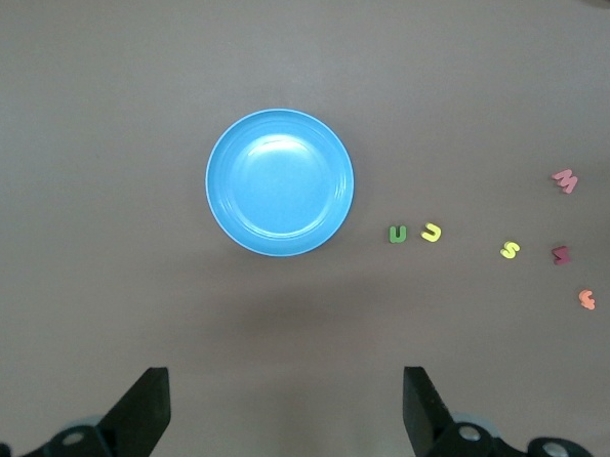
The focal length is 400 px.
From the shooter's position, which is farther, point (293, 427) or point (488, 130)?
point (293, 427)

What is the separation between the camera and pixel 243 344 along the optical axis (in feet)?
1.948

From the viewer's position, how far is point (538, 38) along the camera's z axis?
1.730 feet

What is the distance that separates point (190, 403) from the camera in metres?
0.609

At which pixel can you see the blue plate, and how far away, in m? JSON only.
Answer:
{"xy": [280, 183], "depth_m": 0.550}

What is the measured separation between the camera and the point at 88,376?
0.598m

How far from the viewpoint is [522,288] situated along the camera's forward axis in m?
0.589

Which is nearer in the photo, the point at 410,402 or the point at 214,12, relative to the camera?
the point at 410,402

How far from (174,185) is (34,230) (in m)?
0.208

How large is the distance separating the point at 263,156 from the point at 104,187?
0.225 m

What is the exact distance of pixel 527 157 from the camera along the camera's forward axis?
55.5 cm

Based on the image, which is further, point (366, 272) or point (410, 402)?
point (366, 272)

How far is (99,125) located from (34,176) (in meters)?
0.117

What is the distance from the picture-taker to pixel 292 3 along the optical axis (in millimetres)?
514

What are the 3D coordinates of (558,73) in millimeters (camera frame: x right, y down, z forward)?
(350, -214, 535)

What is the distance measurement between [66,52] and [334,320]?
51.6 centimetres

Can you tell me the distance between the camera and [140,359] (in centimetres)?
59.5

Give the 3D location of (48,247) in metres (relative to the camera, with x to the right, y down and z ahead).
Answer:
(-0.362, 0.027, 0.563)
